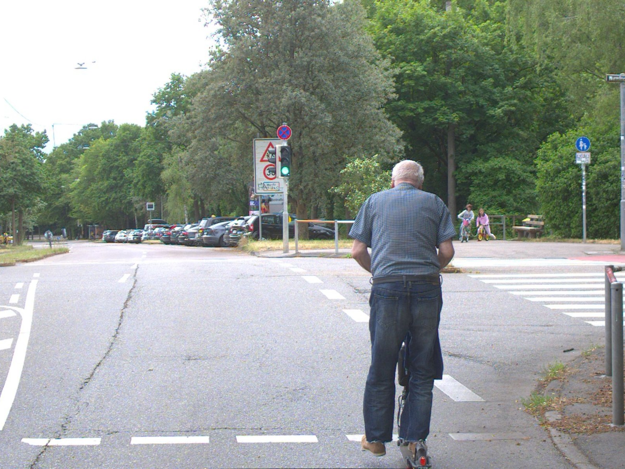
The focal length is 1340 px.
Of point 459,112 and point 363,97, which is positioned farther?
point 459,112

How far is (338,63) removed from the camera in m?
45.8

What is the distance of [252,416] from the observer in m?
9.82

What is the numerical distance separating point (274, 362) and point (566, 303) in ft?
24.6

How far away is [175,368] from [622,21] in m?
31.4

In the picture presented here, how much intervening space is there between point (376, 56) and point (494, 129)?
1337 cm

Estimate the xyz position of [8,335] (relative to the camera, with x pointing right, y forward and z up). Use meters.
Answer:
(-3.44, 15.15, -1.13)

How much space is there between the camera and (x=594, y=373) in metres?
12.0

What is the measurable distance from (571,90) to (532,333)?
144 ft

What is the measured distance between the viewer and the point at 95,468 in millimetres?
7909

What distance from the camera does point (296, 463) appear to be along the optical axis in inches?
315

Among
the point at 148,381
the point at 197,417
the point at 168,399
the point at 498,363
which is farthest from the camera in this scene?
the point at 498,363

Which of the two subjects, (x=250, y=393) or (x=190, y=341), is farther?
(x=190, y=341)

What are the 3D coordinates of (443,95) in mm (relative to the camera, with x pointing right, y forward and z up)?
(5888, 59835, 6180)

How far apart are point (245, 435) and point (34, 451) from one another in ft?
4.74

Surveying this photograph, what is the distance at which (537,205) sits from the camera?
54067 millimetres

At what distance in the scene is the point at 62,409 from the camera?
10113 mm

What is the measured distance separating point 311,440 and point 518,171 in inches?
1829

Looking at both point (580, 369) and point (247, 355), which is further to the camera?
point (247, 355)

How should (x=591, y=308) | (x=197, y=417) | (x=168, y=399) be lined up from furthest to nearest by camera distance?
(x=591, y=308) → (x=168, y=399) → (x=197, y=417)

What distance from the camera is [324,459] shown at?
8.22m

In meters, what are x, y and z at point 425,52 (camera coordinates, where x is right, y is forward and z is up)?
(4.69, 55.53, 7.48)

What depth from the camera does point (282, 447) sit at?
8691mm
